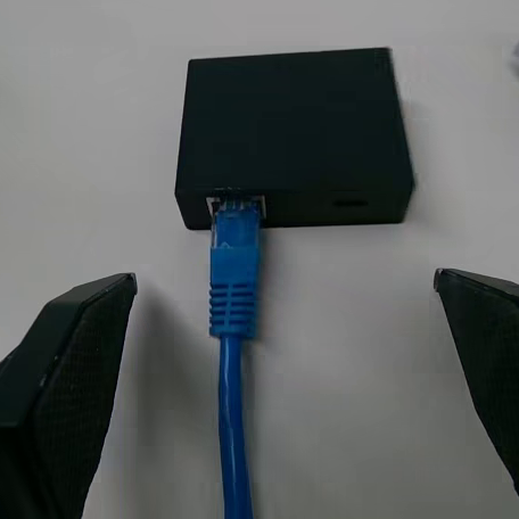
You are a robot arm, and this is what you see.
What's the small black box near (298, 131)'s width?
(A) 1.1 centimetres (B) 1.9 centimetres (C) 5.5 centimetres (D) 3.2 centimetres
(C)
